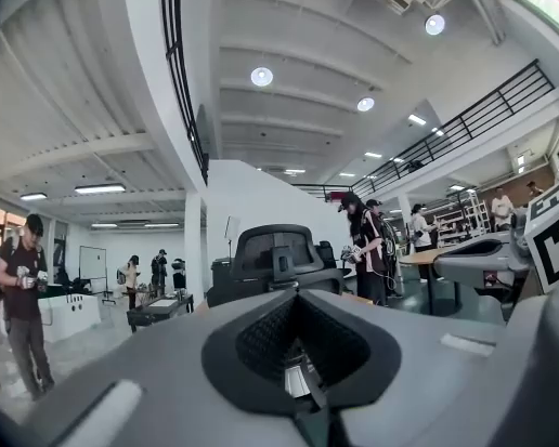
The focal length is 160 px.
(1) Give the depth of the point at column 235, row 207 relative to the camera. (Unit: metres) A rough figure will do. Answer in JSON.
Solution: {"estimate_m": 3.79}
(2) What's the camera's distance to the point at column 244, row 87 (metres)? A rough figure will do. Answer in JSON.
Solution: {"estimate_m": 4.11}
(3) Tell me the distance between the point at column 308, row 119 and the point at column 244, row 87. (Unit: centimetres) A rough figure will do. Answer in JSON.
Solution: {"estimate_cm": 277}
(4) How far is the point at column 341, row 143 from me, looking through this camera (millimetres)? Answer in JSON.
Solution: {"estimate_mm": 6982}
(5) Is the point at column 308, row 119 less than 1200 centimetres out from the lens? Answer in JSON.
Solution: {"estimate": true}
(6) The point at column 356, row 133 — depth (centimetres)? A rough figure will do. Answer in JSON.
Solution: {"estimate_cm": 605}
